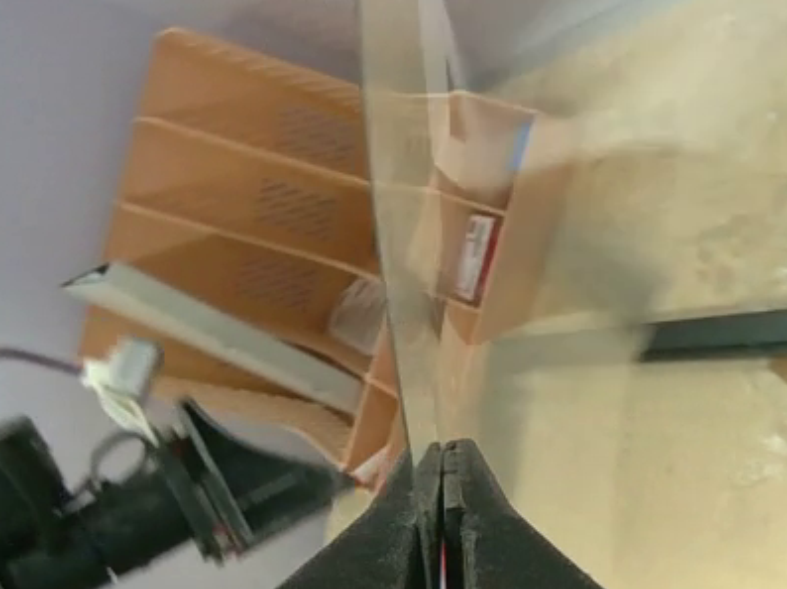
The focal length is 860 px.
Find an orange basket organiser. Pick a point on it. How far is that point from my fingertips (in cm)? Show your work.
Where the fingertips would meet: at (440, 455), depth ≈ 15.0 cm
Orange basket organiser: at (232, 94), depth ≈ 82.1 cm
Forward = object depth − fingertip depth = 82.1 − 15.0 = 67.1 cm
Right of the fingertips ≈ -20.6 cm
Down from the fingertips ≈ -27.7 cm
Straight-line distance = √(forward² + right² + down²) = √(67.1² + (-20.6)² + (-27.7)²) = 75.5 cm
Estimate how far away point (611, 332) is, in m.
0.611
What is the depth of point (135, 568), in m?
0.538
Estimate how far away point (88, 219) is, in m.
0.847
